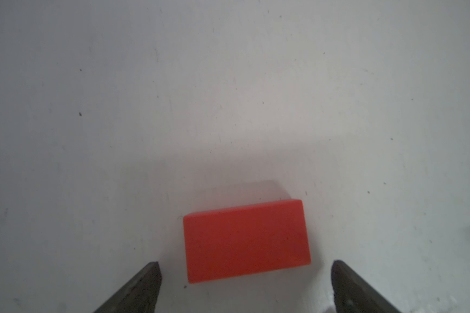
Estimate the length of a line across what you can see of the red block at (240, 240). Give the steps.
Real size ≈ 6.1 cm
Edges: (185, 249), (306, 231)
Size in the image = √((306 − 185)² + (249 − 231)²) = 122 px
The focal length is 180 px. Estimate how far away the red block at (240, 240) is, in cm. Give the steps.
Depth = focal length × real size ÷ size in the image = 180 × 6.1 ÷ 122 = 9.0 cm
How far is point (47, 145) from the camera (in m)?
0.102
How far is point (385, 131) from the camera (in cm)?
11.5
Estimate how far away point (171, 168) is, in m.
0.104
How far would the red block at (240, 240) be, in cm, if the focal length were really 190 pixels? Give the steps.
Depth = focal length × real size ÷ size in the image = 190 × 6.1 ÷ 122 = 9.5 cm
